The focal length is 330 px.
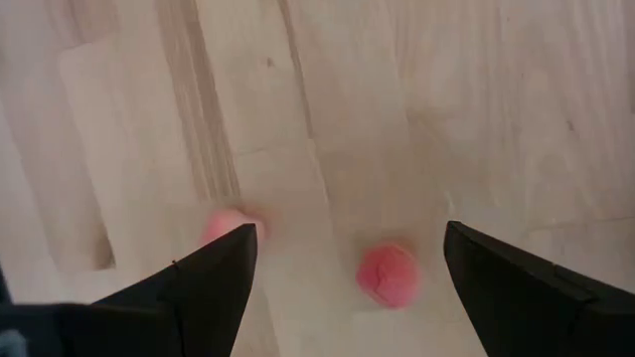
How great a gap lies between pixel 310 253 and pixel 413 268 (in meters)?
0.06

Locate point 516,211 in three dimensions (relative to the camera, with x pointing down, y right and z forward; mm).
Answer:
(16, 97, 157)

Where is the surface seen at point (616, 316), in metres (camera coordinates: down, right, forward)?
(0.022, 0.047, 0.051)

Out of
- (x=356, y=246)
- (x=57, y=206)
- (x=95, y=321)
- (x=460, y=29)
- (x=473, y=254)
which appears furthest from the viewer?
(x=57, y=206)

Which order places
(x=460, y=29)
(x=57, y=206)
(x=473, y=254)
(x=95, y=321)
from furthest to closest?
(x=57, y=206) → (x=460, y=29) → (x=473, y=254) → (x=95, y=321)

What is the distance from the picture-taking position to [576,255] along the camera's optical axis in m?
0.15

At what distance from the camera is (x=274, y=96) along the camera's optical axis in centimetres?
17.0

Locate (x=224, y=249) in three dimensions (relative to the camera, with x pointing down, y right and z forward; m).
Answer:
(0.018, -0.023, 0.082)

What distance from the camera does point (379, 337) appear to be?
0.589ft

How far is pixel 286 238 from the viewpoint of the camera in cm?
18.0

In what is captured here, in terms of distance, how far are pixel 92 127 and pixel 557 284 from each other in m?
0.23

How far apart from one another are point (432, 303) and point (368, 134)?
9.5cm

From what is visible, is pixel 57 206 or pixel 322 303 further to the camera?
pixel 57 206

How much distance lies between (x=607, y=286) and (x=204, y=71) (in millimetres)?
180

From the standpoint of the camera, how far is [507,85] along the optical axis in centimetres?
14.9

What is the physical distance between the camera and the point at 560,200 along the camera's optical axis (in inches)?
6.01

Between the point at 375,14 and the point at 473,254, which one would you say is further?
the point at 375,14

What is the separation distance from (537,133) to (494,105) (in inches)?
0.93

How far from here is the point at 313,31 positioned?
16.1 cm

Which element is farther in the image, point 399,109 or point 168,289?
point 399,109

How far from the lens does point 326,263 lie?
0.585 ft

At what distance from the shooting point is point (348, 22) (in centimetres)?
15.8
